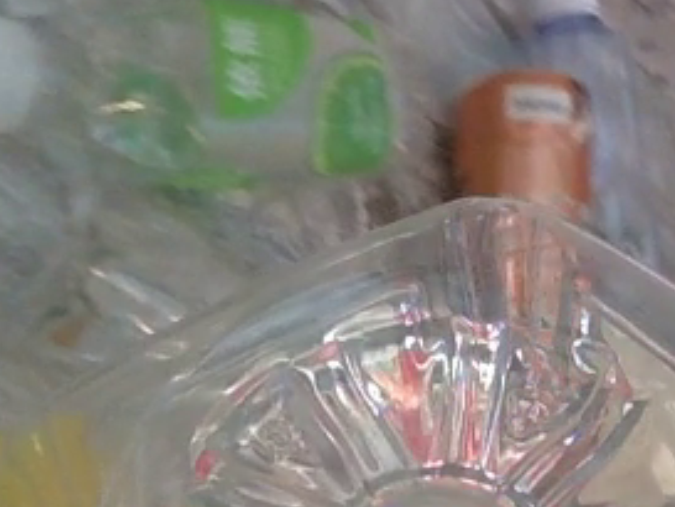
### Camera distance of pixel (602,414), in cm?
From the viewpoint of this photo, pixel (602,414) is 8.1 centimeters away.

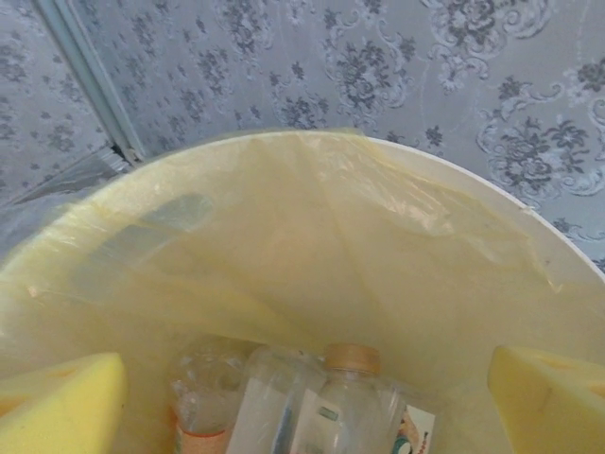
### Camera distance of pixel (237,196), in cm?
From the viewpoint of this photo, pixel (237,196) is 21.3 centimeters away.

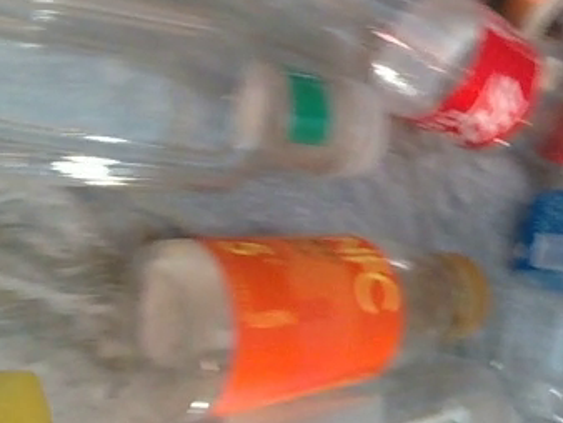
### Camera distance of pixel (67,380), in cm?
From the viewpoint of this photo, pixel (67,380) is 23.6 centimeters away.

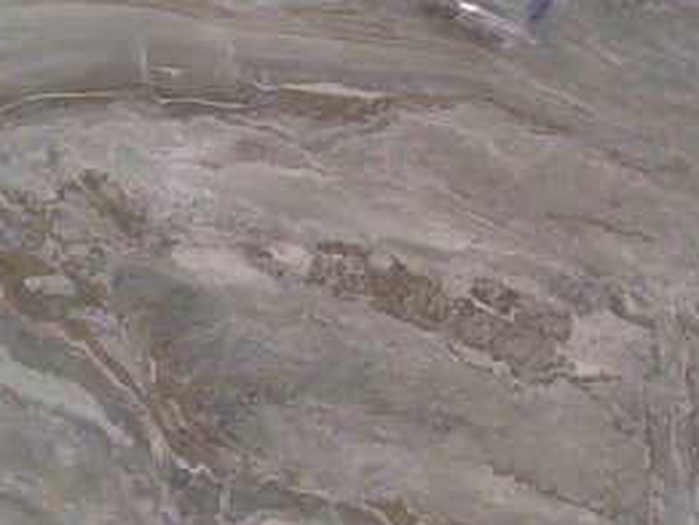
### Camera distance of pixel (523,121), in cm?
From the viewpoint of this photo, pixel (523,121) is 50.4 centimeters away.

